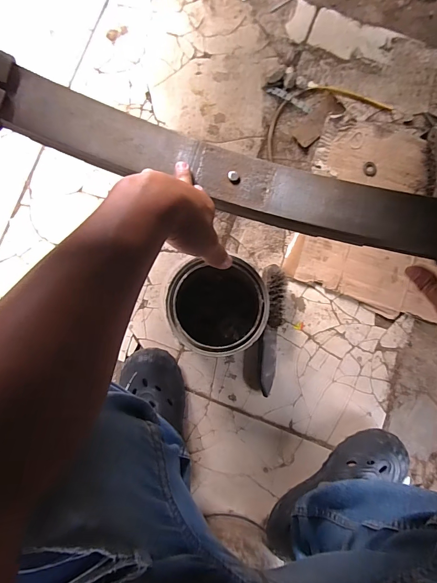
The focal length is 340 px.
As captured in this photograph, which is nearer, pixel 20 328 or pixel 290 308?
pixel 20 328

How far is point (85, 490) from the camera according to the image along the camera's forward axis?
8.81 inches

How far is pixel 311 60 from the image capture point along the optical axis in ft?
2.281

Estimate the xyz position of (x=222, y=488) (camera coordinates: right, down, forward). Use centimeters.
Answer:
(0.8, 35.3, 60.0)

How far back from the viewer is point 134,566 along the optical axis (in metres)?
0.240

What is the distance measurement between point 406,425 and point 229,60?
78.4 cm

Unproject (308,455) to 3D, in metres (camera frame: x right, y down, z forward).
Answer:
(0.163, 0.298, 0.608)

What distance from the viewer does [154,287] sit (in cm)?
65.9

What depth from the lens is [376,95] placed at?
680mm

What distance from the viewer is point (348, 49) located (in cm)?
69.4

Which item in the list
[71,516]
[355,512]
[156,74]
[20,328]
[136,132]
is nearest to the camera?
[20,328]

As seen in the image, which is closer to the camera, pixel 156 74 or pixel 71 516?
pixel 71 516

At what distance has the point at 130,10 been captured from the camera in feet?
2.317

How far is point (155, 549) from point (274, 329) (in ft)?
1.353

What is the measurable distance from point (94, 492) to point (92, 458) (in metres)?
0.022

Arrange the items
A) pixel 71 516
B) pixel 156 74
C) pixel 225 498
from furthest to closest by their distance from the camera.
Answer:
pixel 156 74, pixel 225 498, pixel 71 516

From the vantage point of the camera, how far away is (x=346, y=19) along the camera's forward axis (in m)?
0.699

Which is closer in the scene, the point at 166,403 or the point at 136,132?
the point at 136,132

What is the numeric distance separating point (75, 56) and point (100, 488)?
0.774m

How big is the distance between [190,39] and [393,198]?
1.818 feet

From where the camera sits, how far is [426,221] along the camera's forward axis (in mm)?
393

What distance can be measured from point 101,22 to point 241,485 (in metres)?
0.934

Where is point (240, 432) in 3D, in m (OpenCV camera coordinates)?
(0.039, 0.257, 0.612)
